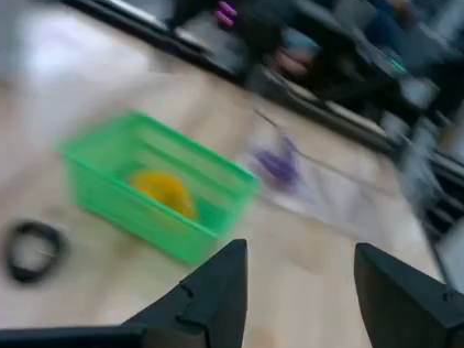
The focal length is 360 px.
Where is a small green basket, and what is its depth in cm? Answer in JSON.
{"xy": [130, 145], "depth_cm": 39.1}
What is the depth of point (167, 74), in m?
0.638
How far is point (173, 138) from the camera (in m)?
0.381
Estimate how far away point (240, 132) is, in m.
0.584
